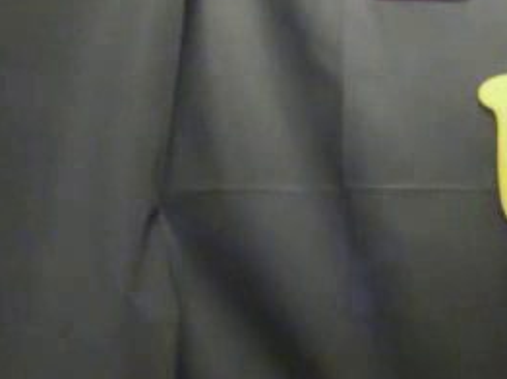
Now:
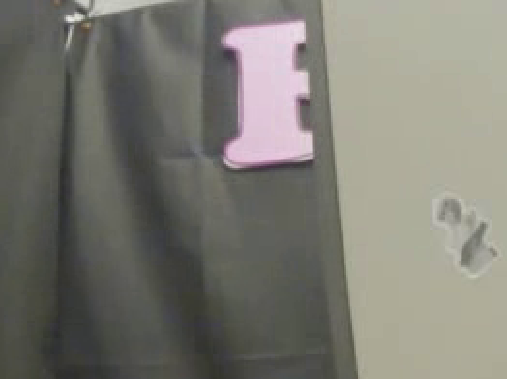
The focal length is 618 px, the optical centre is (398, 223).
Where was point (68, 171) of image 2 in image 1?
out of view
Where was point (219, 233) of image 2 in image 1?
[362, 56]
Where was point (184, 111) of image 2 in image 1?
out of view
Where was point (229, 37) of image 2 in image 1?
out of view
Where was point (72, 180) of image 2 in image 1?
[199, 3]
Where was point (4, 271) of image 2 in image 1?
[120, 85]
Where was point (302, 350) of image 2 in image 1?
[445, 186]
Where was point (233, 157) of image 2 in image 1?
out of view
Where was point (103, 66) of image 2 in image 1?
out of view
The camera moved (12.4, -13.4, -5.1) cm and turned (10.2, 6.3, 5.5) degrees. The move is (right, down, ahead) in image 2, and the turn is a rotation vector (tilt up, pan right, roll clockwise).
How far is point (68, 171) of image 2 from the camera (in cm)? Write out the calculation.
Same point in image 1: out of view, so can't triangulate
Depth by eye ≈ 108.9 cm
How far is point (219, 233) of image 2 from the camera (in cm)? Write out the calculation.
Same point in image 1: (362, 56)
Lens distortion: too large to triangulate
Depth by eye ≈ 103.8 cm
